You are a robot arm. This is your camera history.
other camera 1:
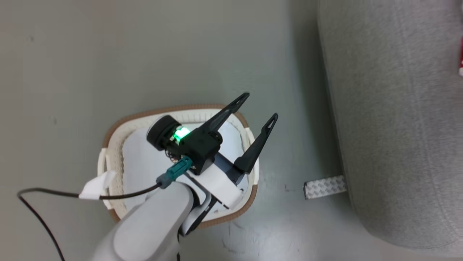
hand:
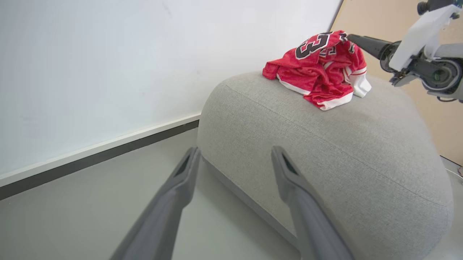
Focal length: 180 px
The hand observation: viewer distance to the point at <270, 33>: 84 cm
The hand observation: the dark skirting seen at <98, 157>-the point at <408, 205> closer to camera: the point at <408, 205>
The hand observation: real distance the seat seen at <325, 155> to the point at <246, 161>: 17 cm
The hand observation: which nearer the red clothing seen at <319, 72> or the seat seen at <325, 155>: the seat
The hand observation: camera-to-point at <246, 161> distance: 41 cm
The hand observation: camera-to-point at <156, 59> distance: 51 cm
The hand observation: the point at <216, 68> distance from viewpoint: 72 cm
